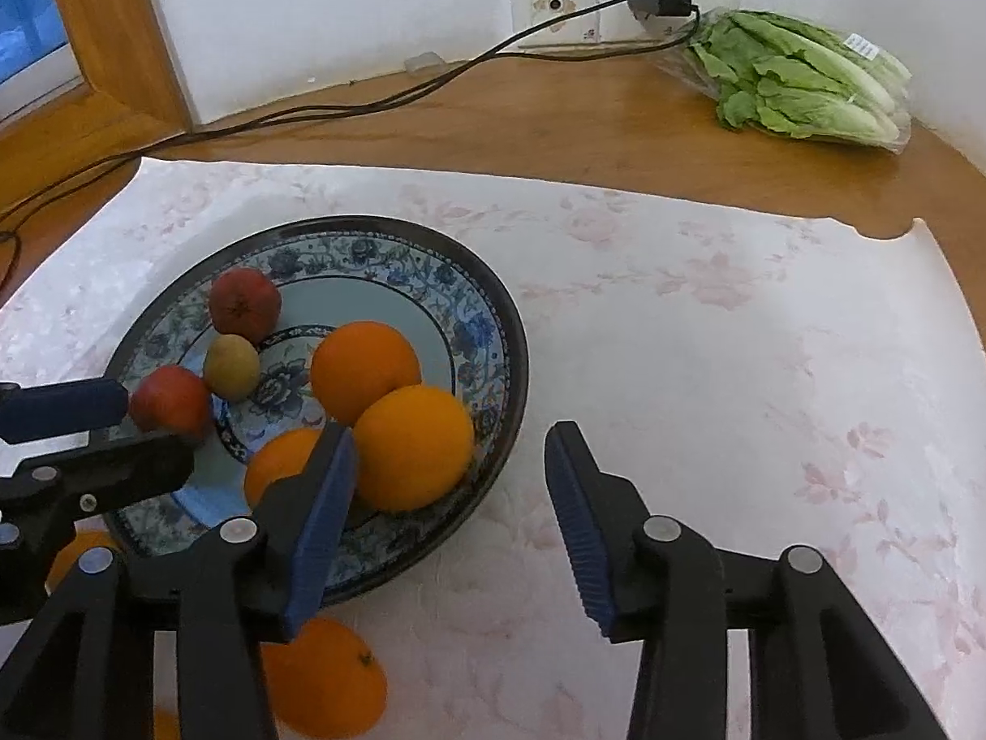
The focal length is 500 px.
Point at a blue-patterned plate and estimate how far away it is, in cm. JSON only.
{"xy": [342, 268], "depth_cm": 22.4}
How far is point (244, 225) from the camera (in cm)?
28.3
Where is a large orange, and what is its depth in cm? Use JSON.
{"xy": [414, 440], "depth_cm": 12.8}
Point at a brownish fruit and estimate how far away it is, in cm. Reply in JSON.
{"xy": [243, 297], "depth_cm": 18.4}
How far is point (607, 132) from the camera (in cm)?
32.0
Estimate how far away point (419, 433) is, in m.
0.129
